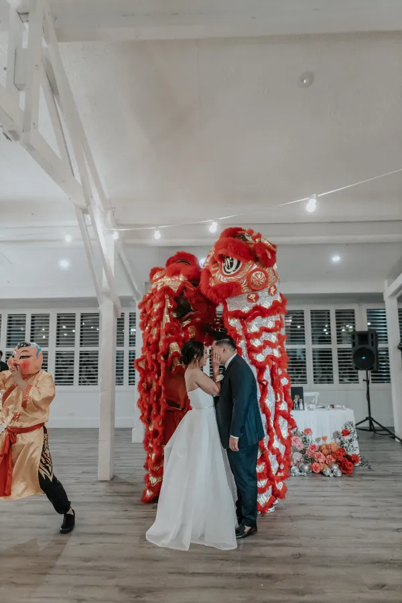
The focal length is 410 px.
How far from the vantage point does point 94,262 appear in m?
3.96

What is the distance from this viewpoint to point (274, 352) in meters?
3.29

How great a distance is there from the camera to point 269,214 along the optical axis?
187 inches

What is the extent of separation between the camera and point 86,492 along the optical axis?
3.82 meters

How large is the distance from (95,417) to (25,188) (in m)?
5.11

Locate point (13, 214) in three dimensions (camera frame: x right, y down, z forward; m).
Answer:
(-2.19, -1.01, 4.75)

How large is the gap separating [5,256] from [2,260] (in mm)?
191

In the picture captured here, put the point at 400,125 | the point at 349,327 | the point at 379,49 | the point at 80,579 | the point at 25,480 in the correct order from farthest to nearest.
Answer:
the point at 349,327 → the point at 400,125 → the point at 379,49 → the point at 25,480 → the point at 80,579

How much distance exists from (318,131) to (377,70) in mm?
705

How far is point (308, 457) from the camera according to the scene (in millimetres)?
4609

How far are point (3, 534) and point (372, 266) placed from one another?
6.10 m

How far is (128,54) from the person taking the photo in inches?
129

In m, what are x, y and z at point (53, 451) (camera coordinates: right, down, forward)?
(-2.11, 2.15, 5.85)

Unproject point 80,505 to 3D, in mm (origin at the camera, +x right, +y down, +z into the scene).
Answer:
(-1016, 1724, 3441)

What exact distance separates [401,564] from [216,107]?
12.3 ft

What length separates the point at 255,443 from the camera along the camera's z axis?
278 centimetres

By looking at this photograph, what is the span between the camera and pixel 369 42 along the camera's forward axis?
10.6 ft

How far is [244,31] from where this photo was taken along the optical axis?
270 centimetres

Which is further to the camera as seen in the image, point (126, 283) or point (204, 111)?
point (126, 283)

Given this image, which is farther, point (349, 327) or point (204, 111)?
point (349, 327)

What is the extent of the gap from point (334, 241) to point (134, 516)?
3799 millimetres

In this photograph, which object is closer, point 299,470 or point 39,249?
point 299,470

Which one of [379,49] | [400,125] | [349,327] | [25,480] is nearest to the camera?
[25,480]
